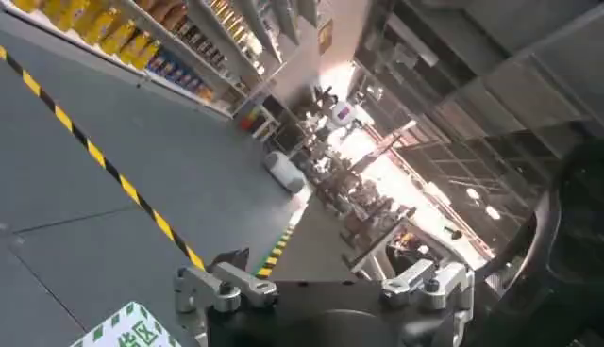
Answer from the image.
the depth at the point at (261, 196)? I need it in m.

2.841 metres

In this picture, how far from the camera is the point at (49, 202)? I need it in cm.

82.5 centimetres

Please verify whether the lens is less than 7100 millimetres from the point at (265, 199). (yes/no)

Yes

